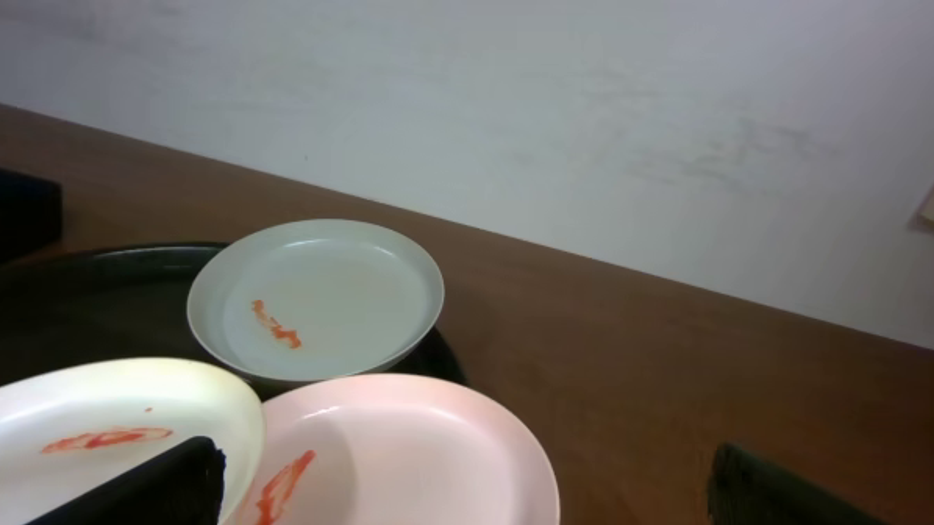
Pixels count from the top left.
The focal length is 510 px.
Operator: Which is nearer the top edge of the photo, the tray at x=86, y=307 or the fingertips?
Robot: the tray at x=86, y=307
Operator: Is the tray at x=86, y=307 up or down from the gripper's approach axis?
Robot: down
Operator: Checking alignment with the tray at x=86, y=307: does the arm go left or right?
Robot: left
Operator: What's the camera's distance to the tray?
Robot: roughly 36.7 cm
